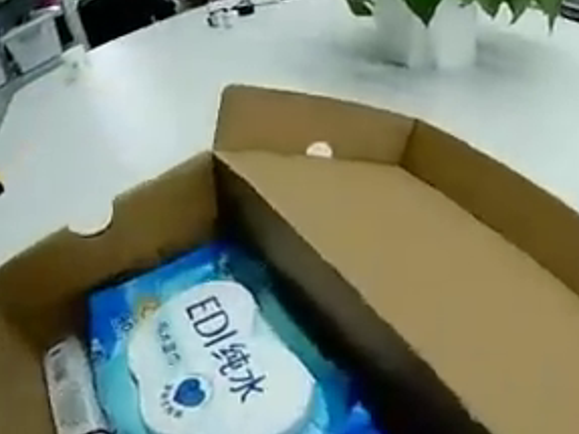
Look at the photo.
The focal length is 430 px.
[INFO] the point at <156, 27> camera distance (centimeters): 130
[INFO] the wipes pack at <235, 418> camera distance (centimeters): 15
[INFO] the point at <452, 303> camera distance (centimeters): 14
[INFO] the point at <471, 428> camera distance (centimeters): 10
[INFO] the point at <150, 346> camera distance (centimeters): 19
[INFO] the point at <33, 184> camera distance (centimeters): 50
